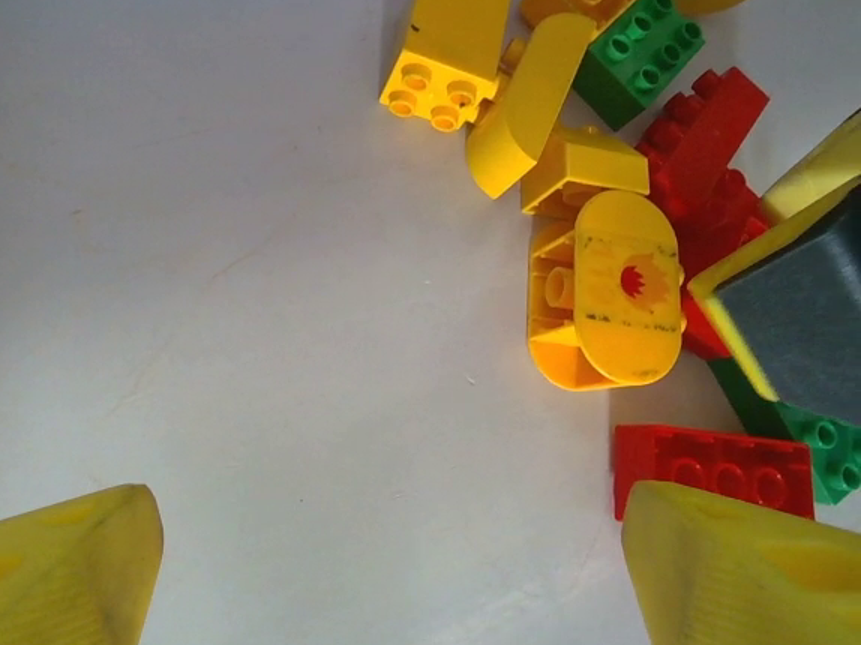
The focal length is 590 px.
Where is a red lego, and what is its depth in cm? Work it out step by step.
Position in the image: (762, 471)
Endpoints: (615, 472), (810, 471)
Span in the image = √((810 − 615)² + (472 − 471)²) = 195 px
Actual span ≈ 6.6 cm
Depth = focal length × actual span / span in the image = 590 × 6.6 / 195 = 20.0 cm
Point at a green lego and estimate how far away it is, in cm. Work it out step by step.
Position in the image: (632, 62)
Endpoints: (589, 104), (681, 15)
Span in the image = √((681 − 589)² + (104 − 15)²) = 128 px
Actual span ≈ 5.1 cm
Depth = focal length × actual span / span in the image = 590 × 5.1 / 128 = 23.5 cm
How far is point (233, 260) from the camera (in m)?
0.185
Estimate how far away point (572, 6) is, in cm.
21.5
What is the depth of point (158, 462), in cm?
16.7
